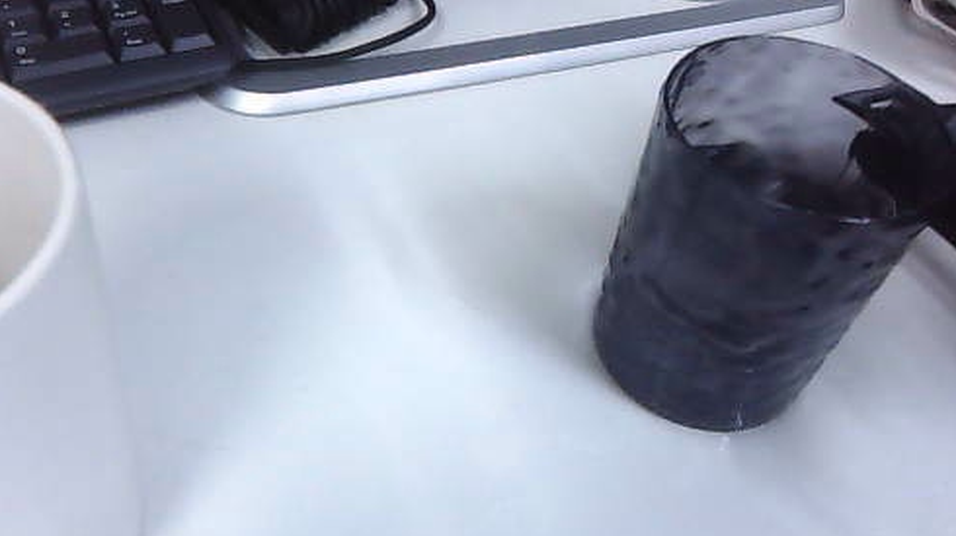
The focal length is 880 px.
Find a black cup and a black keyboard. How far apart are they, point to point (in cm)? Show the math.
Black cup: at (795, 166), depth ≈ 26.6 cm
Black keyboard: at (71, 4), depth ≈ 35.2 cm
Difference in the image plane ≈ 26.4 cm
Depth difference = 35.2 − 26.6 = 8.6 cm
Distance = √(difference in the image plane² + depth difference²) = √(26.4² + 8.6²) = 27.8 cm
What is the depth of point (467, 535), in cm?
25.2
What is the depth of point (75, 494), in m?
0.188
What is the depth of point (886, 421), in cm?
29.2
